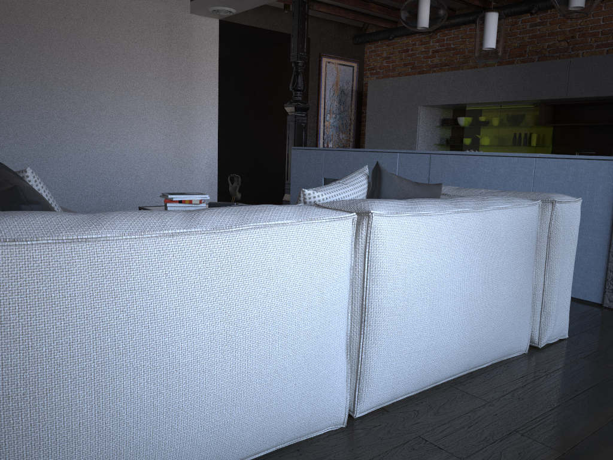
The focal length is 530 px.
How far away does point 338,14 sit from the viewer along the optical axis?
7.12 m

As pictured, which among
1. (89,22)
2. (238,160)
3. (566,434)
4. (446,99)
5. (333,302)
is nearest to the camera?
(333,302)

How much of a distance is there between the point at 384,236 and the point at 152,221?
27.4 inches

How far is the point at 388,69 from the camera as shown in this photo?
8052 millimetres

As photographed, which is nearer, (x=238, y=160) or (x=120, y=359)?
(x=120, y=359)

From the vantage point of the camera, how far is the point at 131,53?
20.2 feet

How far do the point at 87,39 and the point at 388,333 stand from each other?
552cm

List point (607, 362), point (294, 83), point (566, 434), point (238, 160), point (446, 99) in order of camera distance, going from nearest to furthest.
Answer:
point (566, 434) → point (607, 362) → point (294, 83) → point (446, 99) → point (238, 160)

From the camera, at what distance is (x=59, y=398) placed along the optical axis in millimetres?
1024

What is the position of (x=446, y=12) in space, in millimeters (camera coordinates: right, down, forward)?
(1050, -1653, 3969)

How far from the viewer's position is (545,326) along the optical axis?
2301 millimetres

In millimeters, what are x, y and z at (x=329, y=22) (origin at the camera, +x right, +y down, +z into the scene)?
(342, -3127, 7872)

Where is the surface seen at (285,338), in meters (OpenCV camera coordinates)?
(-0.05, 0.27, 1.35)

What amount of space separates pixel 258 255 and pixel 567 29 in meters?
6.04

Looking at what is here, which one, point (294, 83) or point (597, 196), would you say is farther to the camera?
point (294, 83)

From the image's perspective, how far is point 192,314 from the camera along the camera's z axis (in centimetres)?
118

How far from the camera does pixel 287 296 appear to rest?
135 centimetres

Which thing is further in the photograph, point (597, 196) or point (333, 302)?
point (597, 196)

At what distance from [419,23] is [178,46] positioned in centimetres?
355

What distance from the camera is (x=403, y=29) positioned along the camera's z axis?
7405 millimetres

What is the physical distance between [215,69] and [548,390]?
597 cm

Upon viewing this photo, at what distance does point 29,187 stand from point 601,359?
7.32 ft

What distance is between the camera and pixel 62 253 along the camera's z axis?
1.03m
